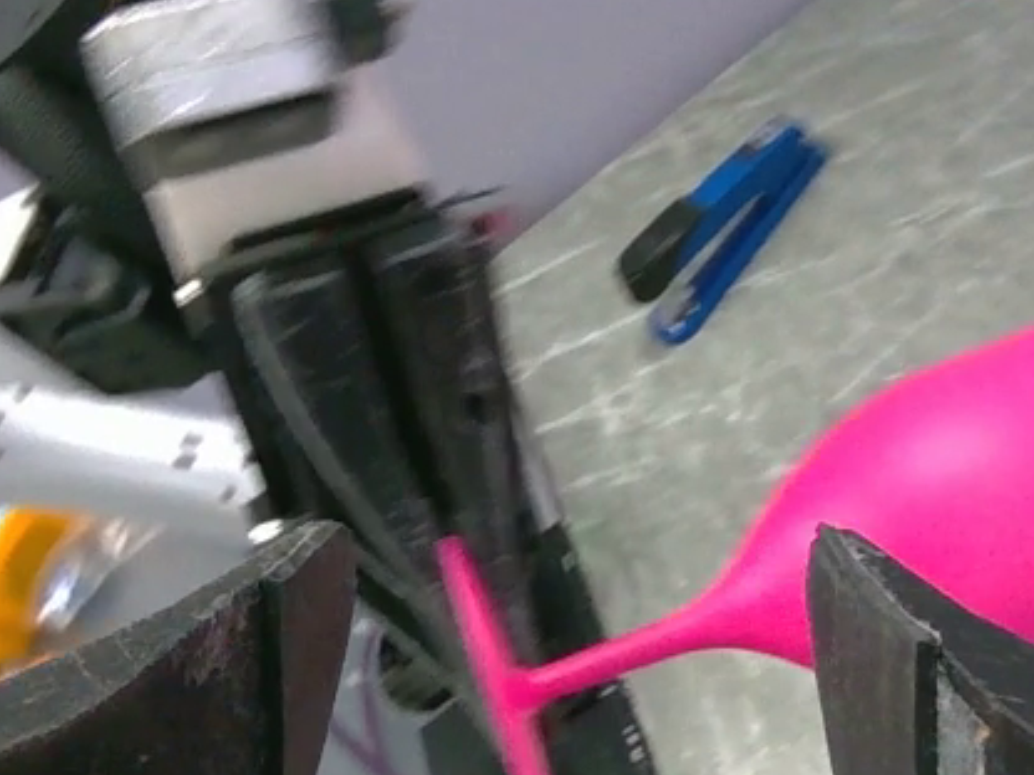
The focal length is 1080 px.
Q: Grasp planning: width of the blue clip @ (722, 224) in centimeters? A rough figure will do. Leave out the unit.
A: 6
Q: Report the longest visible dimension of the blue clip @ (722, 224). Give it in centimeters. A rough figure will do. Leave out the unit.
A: 14
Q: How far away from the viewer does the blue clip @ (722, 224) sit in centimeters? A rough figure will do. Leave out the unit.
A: 63
